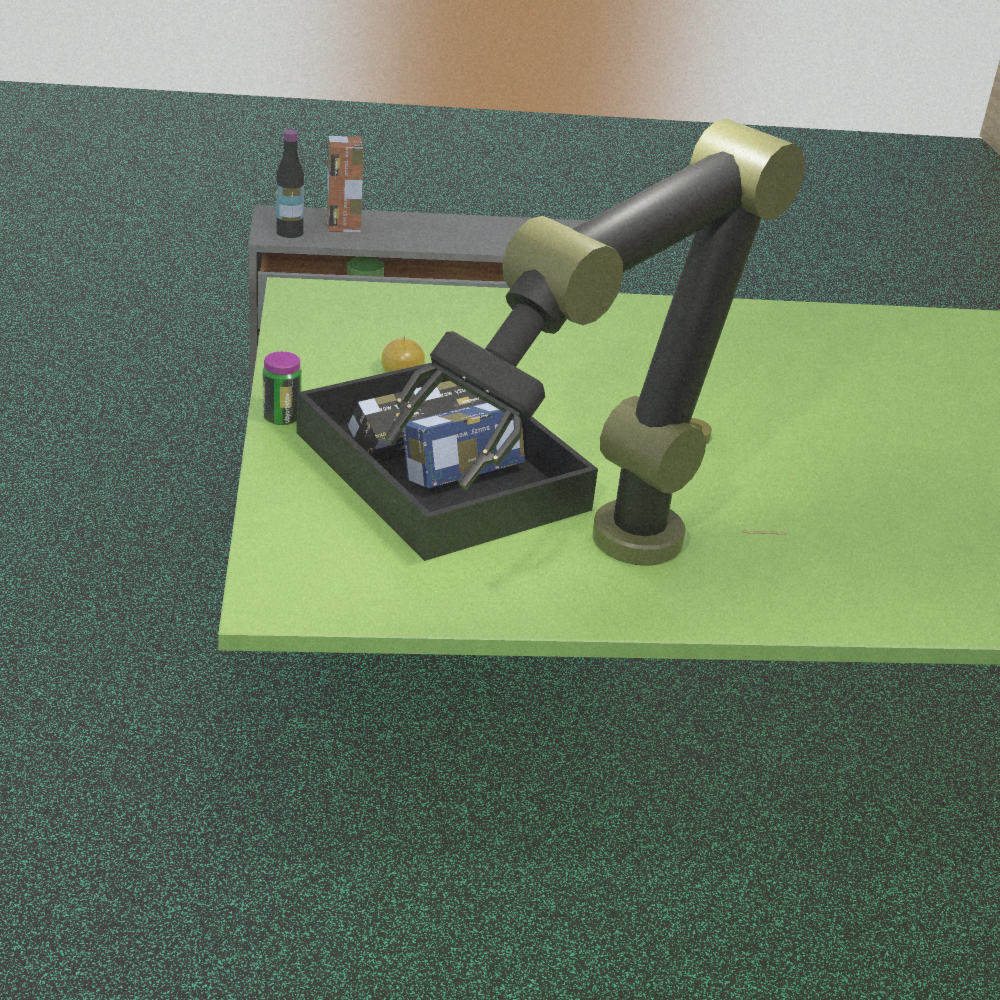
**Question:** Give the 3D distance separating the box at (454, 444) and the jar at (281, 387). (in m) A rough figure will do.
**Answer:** 0.3 m

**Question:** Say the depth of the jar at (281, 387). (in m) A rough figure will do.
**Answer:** 2.3 m

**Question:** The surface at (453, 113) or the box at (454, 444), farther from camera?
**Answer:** the surface at (453, 113)

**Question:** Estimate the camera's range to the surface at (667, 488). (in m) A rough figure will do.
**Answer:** 2.1 m

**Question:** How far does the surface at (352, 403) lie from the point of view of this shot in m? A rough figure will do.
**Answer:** 2.4 m

